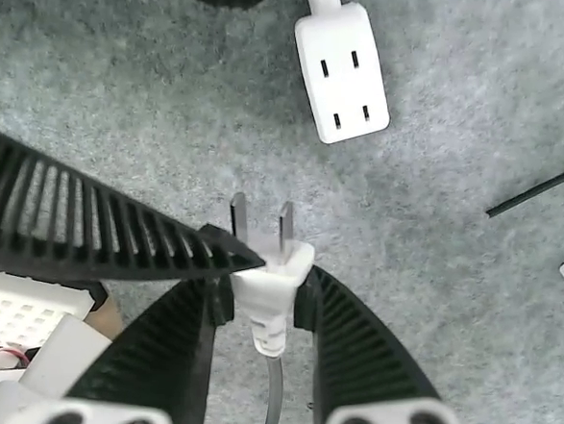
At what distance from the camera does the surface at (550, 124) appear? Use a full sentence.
Looking through the camera, the surface at (550, 124) is about 192 mm away.
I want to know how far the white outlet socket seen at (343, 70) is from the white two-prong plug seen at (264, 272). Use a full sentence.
A string stretched from the white outlet socket seen at (343, 70) to the white two-prong plug seen at (264, 272) would measure 95 mm.
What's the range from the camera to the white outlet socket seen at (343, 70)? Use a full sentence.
From where the picture was taken, the white outlet socket seen at (343, 70) is about 165 mm away.
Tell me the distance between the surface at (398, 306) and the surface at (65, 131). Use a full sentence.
A string stretched from the surface at (398, 306) to the surface at (65, 131) would measure 192 mm.
